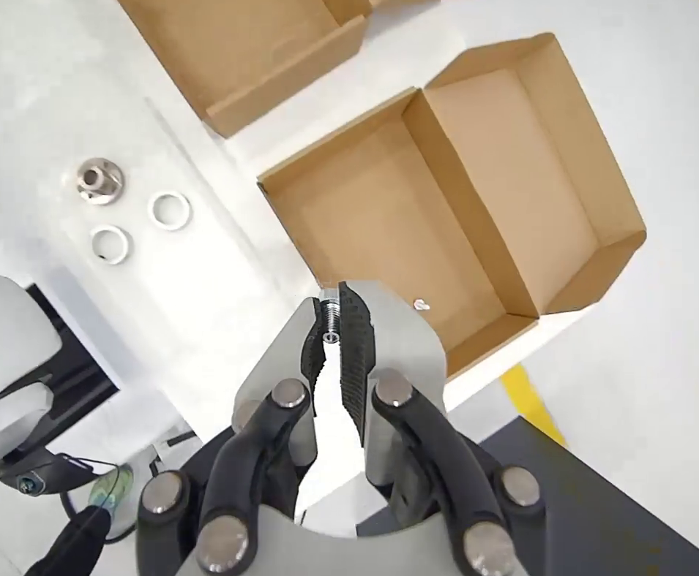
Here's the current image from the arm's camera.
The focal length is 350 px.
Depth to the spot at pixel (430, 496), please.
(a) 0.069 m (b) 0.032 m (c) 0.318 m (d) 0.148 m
(a) 0.069 m
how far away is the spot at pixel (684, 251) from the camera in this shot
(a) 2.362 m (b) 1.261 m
(b) 1.261 m
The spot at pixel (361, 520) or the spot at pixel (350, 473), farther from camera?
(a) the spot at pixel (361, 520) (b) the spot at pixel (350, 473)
(a) the spot at pixel (361, 520)
